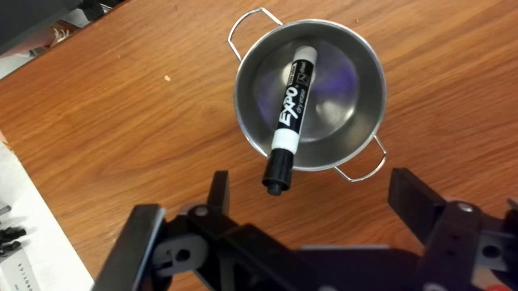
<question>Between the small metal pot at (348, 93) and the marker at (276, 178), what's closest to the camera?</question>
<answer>the marker</answer>
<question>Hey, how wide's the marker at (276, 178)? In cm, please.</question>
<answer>1.5 cm</answer>
